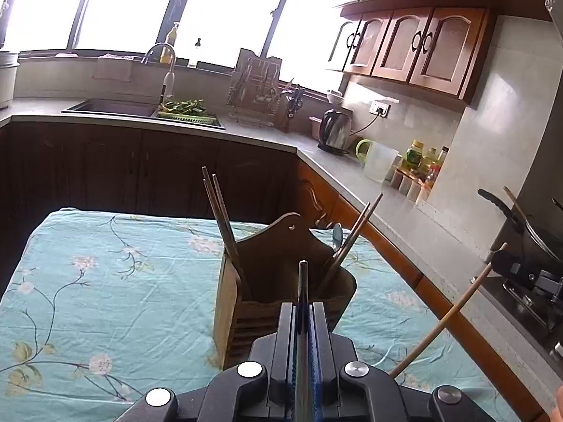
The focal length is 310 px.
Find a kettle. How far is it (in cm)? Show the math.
Pixel: (336, 125)
Edges: (319, 127), (349, 135)
Size in pixels = √((349 - 319)² + (135 - 127)²) = 31 px
Physical size ≈ 16.2 cm
Depth = focal length × physical size / size in pixels = 310 × 16.2 / 31 = 162.0 cm
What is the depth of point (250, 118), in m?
1.587
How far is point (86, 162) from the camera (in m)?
1.053
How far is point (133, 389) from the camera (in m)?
0.257
